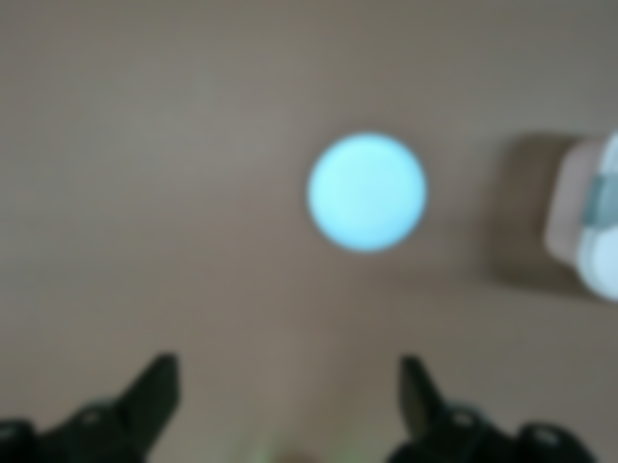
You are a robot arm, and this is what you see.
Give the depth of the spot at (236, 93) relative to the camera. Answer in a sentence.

The estimated depth of the spot at (236, 93) from the camera is 60.8 centimetres.

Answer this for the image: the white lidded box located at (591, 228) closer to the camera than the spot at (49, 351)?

Yep

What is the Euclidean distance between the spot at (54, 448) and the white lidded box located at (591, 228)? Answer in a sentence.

Measured point to point, the spot at (54, 448) and the white lidded box located at (591, 228) are 55.2 centimetres apart.

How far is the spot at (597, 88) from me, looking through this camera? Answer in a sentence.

The distance from the camera to the spot at (597, 88) is 56.9 centimetres.

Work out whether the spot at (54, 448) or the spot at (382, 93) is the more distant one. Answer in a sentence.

Comparing the spot at (54, 448) with the spot at (382, 93), the object at greater depth is the spot at (382, 93).

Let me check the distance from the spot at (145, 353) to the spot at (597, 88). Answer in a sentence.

The estimated distance from the spot at (597, 88) to the spot at (145, 353) is 88.1 centimetres.

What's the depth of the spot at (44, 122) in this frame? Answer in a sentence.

In camera coordinates, the spot at (44, 122) has a depth of 63.7 centimetres.

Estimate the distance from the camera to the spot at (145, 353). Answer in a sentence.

Judging by eye, the spot at (145, 353) is 69.6 centimetres from the camera.

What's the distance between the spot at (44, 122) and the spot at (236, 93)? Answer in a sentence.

The spot at (44, 122) and the spot at (236, 93) sit about 33.9 centimetres from each other.

